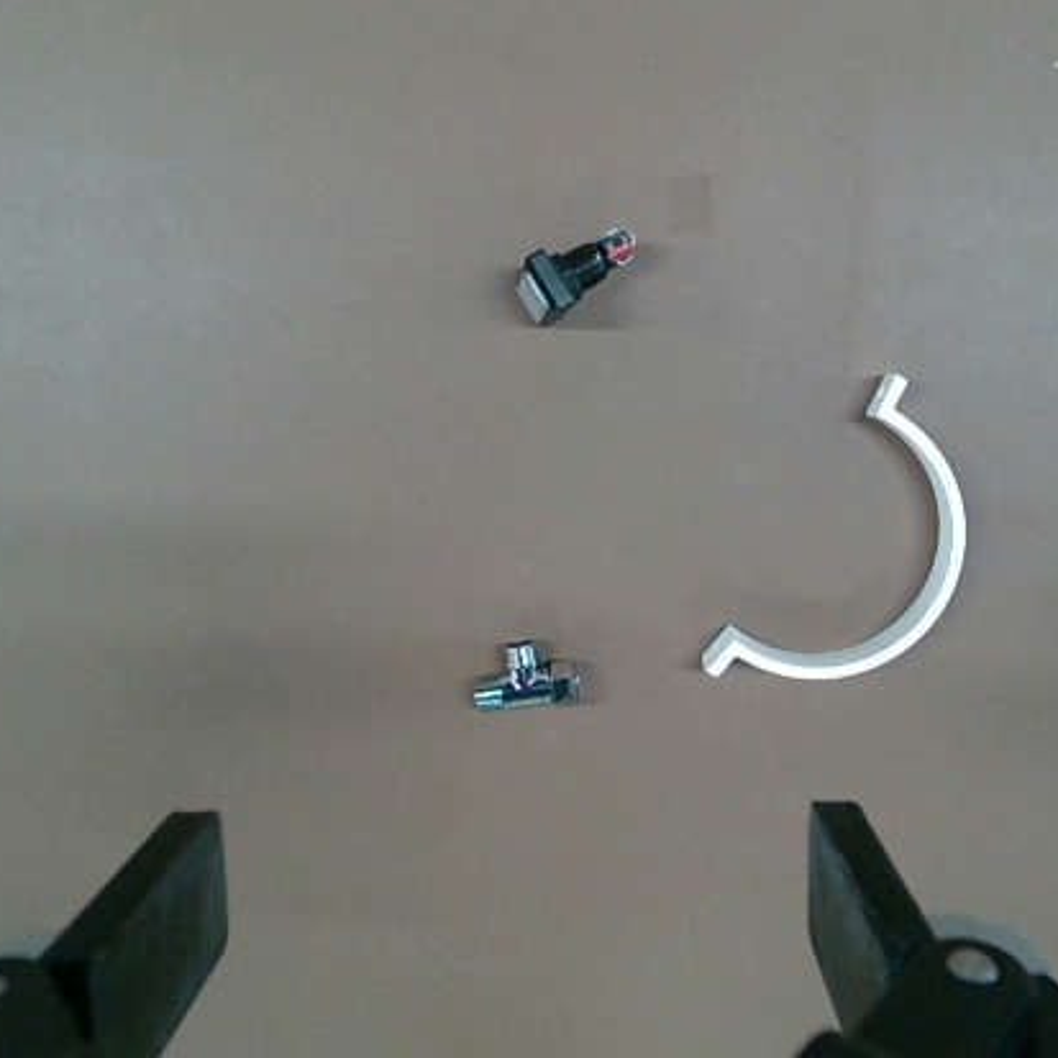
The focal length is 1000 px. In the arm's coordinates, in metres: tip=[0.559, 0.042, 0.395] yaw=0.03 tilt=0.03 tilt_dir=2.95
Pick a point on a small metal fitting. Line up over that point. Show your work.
Small metal fitting: at (534, 685)
Where the gripper would land: (591, 506)
Gap right in the picture ~ -0.034 m
Gap up in the picture ~ -0.099 m
Picture right, in the arm's axes = (cos(yaw), sin(yaw)) = (cos(0.03), sin(0.03)) = (1.000, 0.030)
Picture up, in the arm's axes = (-sin(yaw), cos(yaw)) = (-0.030, 1.000)
Move = gap right * picture right + gap up * picture up = -0.034 * (1.000, 0.030) + (-0.099) * (-0.030, 1.000) = (-0.031, -0.100) m
Goal = tip + move = (0.559, 0.042) + (-0.031, -0.100) = (0.528, -0.058) m
Distance to move = sqrt((-0.031)**2 + (-0.100)**2) = 0.105 m
Lined up before moving (within 0.02 m)? 0.105 >= 0.02, so no
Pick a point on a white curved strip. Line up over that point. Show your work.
White curved strip: at (910, 628)
Where the gripper would land: (591, 506)
Gap right in the picture ~ 0.177 m
Gap up in the picture ~ -0.071 m
Picture right, in the arm's axes = (cos(yaw), sin(yaw)) = (cos(0.03), sin(0.03)) = (1.000, 0.030)
Picture up, in the arm's axes = (-sin(yaw), cos(yaw)) = (-0.030, 1.000)
Move = gap right * picture right + gap up * picture up = 0.177 * (1.000, 0.030) + (-0.071) * (-0.030, 1.000) = (0.179, -0.066) m
Goal = tip + move = (0.559, 0.042) + (0.179, -0.066) = (0.738, -0.024) m
Distance to move = sqrt(0.179**2 + (-0.066)**2) = 0.191 m
Lined up before moving (within 0.02 m)? 0.191 >= 0.02, so no
